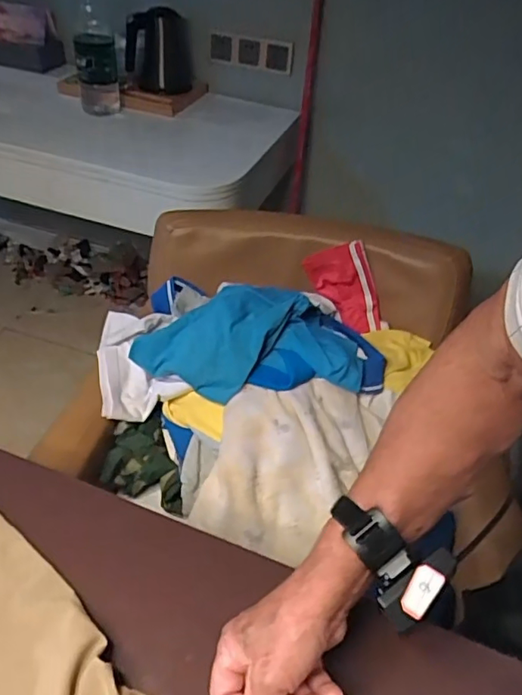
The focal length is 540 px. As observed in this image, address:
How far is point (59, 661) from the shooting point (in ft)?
1.45

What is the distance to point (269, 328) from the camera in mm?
859

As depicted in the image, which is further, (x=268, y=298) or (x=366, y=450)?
(x=268, y=298)

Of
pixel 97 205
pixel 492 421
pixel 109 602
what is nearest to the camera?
pixel 492 421

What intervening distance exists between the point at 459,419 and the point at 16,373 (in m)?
1.67

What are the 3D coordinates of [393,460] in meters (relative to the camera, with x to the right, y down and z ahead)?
(0.104, 0.089, 0.430)

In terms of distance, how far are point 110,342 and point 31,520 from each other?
0.43 m

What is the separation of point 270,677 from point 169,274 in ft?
2.52

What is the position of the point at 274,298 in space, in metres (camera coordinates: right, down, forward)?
(0.023, -0.085, 0.938)

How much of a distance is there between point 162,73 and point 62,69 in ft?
1.09

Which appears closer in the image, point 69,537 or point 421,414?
point 421,414

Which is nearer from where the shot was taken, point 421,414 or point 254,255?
point 421,414

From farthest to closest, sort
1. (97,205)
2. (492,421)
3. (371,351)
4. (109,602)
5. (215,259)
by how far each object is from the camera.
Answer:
1. (97,205)
2. (215,259)
3. (371,351)
4. (109,602)
5. (492,421)

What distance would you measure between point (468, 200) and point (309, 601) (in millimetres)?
1433

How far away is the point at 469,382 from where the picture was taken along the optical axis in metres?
0.42

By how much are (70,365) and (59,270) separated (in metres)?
0.54

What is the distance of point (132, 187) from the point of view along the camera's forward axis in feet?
4.11

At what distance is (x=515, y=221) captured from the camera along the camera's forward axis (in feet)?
5.10

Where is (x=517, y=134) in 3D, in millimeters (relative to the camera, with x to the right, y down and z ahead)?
(753, -628, 1599)

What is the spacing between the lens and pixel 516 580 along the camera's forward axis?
0.57 meters

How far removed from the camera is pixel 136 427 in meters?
0.88

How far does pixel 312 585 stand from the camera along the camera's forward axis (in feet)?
1.34

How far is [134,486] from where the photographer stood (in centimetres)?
85.7
